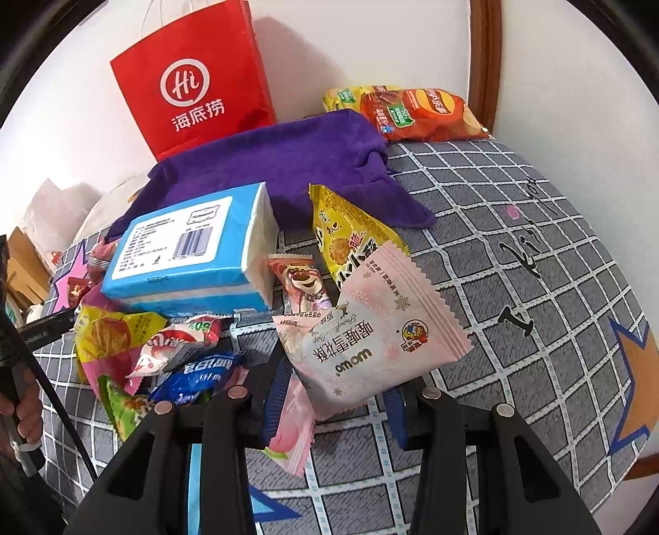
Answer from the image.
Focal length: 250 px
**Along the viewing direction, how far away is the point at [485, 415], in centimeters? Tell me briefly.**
Looking through the camera, the point at [485, 415] is about 6.4cm away.

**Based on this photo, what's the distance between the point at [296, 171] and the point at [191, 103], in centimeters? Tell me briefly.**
Measured point to point, the point at [296, 171] and the point at [191, 103] are 23.3cm apart.

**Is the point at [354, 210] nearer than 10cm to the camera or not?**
no

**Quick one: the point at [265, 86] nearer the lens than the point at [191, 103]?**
no

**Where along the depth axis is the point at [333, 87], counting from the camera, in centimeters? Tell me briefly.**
The depth of the point at [333, 87] is 40.3cm.

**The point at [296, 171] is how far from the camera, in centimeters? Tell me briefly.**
The z-distance from the camera to the point at [296, 171] is 27.8cm.

